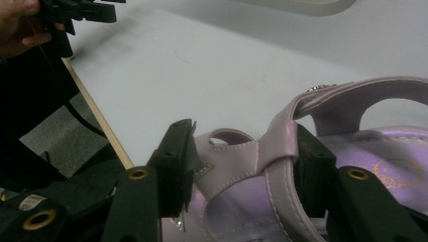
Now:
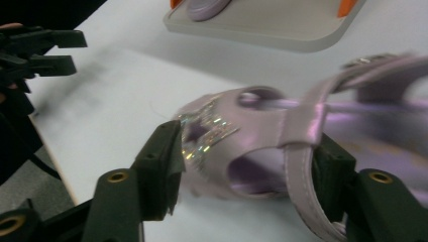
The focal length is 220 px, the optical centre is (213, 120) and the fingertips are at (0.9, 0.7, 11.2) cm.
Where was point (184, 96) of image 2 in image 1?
[206, 47]
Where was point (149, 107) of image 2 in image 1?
[175, 55]
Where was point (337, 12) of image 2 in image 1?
out of view
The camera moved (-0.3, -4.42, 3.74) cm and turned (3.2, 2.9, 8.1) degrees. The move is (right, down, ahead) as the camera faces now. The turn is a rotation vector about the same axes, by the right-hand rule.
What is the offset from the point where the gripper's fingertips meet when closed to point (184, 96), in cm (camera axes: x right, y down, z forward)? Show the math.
Same point in image 1: (206, 47)
Lens distortion: small
With the camera's turn undone = (206, 47) rotated by (-3.2, -2.9, -8.1) degrees = (186, 63)
Parallax in y = 63 - 96 = -33 px
Pixels from centre = 63 - 120 = -57 px
Depth = (focal length * move down - pixels from centre * move ahead) / parallax = (220 * (-4.42) - (-57) * 3.74) / (-33) = (-972.4 - (-213.18)) / (-33) = -759.22 / (-33) = 23.0 cm
Right of the camera = (x - centre x) * depth / focal length = (184 - 213) * 23.0 / 220 = -3.0 cm
Down from the camera = (y - centre y) * depth / focal length = (96 - 120) * 23.0 / 220 = -2.5 cm
Offset = (right, down, depth) - fingertips = (-3.0, -2.5, 23.0) - (0.9, 0.7, 11.2) = (-3.9, -3.2, 11.8) cm
Between the fingers? no
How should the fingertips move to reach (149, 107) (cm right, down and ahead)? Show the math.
Same point in image 1: (175, 55)
Lens distortion: small
With the camera's turn undone = (175, 55) rotated by (-3.2, -2.9, -8.1) degrees = (156, 74)
Parallax in y = 74 - 107 = -33 px
Pixels from centre = 74 - 120 = -46 px
Depth = (focal length * move down - pixels from centre * move ahead) / parallax = (220 * (-4.42) - (-46) * 3.74) / (-33) = (-972.4 - (-172.04)) / (-33) = -800.36 / (-33) = 24.3 cm
Right of the camera = (x - centre x) * depth / focal length = (149 - 213) * 24.3 / 220 = -7.1 cm
Down from the camera = (y - centre y) * depth / focal length = (107 - 120) * 24.3 / 220 = -1.4 cm
Offset = (right, down, depth) - fingertips = (-7.1, -1.4, 24.3) - (0.9, 0.7, 11.2) = (-8.0, -2.1, 13.1) cm
Between the fingers? no
